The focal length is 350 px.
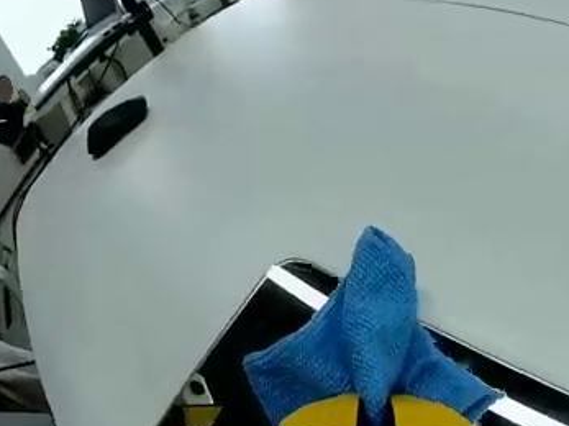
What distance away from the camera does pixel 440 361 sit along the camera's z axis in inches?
3.86

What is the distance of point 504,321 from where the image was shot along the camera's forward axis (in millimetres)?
116

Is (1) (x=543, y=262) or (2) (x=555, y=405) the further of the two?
(1) (x=543, y=262)

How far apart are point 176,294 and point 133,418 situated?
0.080 meters

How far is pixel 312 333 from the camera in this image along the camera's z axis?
0.375ft

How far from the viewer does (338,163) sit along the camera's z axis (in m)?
0.211

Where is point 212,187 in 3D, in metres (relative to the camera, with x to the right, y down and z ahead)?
(-0.053, -0.019, 0.246)

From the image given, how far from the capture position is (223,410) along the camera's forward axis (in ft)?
0.451

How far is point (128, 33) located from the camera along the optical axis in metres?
0.734

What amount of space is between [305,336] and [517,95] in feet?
0.708

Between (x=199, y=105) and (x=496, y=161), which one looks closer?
(x=496, y=161)

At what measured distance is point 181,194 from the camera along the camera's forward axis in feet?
0.849

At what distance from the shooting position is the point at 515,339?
109 mm

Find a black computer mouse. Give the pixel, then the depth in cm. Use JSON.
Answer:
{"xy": [118, 125], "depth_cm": 39.1}

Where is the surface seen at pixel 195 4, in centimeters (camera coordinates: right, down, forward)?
(-132.1, -279.1, 392.4)

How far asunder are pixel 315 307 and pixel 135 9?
2.848ft

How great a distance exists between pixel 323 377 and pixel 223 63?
0.408 metres

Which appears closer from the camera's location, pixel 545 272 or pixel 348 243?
pixel 545 272
